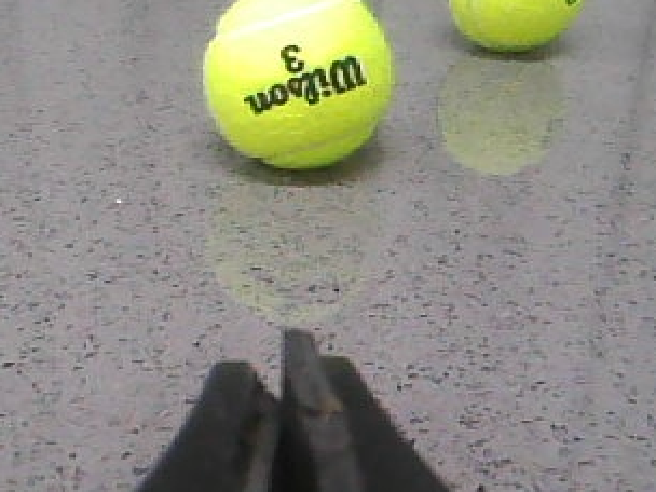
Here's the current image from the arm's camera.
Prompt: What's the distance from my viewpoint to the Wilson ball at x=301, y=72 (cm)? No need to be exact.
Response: approximately 37 centimetres

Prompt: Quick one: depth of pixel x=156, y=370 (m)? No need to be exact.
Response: approximately 0.29 metres

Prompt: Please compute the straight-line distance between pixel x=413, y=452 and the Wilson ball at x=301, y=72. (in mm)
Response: approximately 282 millimetres

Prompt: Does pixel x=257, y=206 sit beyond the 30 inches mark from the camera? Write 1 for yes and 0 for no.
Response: 0

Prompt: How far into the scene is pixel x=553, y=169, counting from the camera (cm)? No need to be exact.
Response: approximately 42 centimetres

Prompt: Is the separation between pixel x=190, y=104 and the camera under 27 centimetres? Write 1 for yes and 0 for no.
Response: 0

